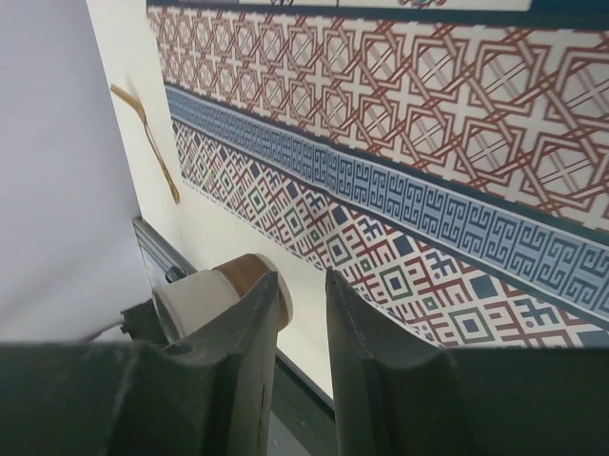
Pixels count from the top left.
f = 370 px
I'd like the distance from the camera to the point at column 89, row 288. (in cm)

approximately 87.2 cm

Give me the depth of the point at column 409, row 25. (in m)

approximately 0.206 m

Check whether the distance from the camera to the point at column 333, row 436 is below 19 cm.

no

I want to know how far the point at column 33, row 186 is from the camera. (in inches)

approximately 27.9 in

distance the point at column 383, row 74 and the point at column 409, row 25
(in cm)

approximately 3.1 cm

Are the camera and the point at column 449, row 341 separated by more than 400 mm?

no

